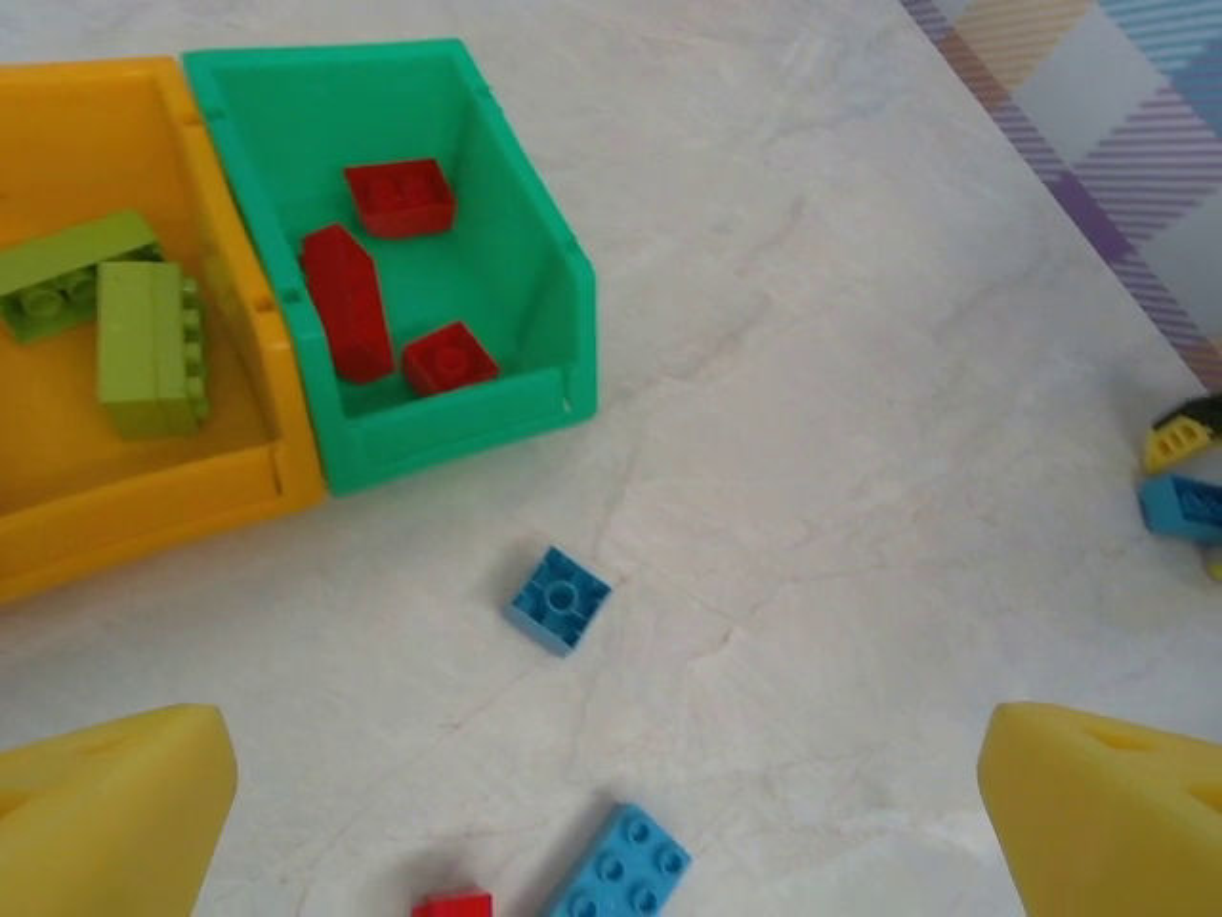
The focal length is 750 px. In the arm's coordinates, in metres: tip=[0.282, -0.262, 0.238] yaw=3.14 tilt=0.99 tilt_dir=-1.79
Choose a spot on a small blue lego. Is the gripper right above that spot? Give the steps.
Small blue lego: pixel (560, 598)
Spot straight below the gripper: (421, 826)
Gap right in the picture: about 0.047 m
Gap up in the picture: about 0.085 m
Picture right, in the arm's axes = (cos(yaw), sin(yaw)) = (cos(3.14), sin(3.14)) = (-1.000, 0.002)
Picture up, in the arm's axes = (-sin(yaw), cos(yaw)) = (-0.002, -1.000)
Move = gap right * picture right + gap up * picture up = 0.047 * (-1.000, 0.002) + 0.085 * (-0.002, -1.000) = (-0.047, -0.085) m
Goal = tip + move = (0.282, -0.262) + (-0.047, -0.085) = (0.235, -0.347) m
Distance to move = sqrt((-0.047)^2 + (-0.085)^2) = 0.097 m
Lined up (within 0.02 m)? 0.097 >= 0.02, so no
